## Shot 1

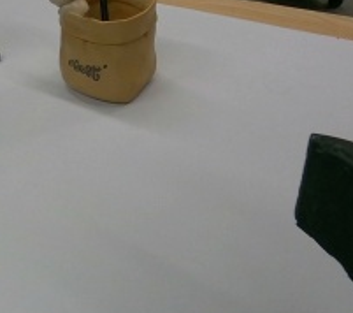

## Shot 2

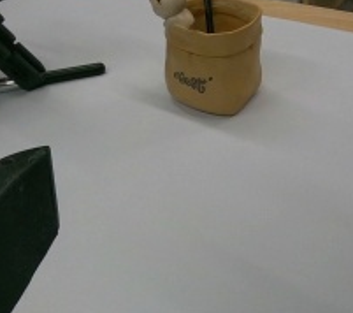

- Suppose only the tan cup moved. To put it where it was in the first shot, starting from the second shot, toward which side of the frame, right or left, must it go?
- left
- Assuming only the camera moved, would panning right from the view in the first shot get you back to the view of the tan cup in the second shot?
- no
